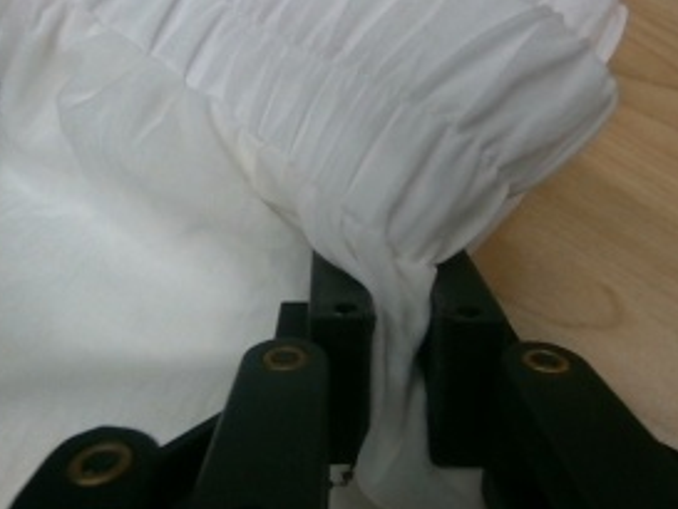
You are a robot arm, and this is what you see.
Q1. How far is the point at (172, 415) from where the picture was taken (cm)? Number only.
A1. 8.7

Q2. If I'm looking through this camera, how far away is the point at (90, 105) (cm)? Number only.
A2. 10.8

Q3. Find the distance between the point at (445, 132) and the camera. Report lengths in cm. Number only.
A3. 8.8

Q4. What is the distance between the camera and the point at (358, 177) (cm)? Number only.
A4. 8.8

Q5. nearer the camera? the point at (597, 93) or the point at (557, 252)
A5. point at (597, 93)

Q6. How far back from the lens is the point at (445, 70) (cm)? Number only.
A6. 8.8

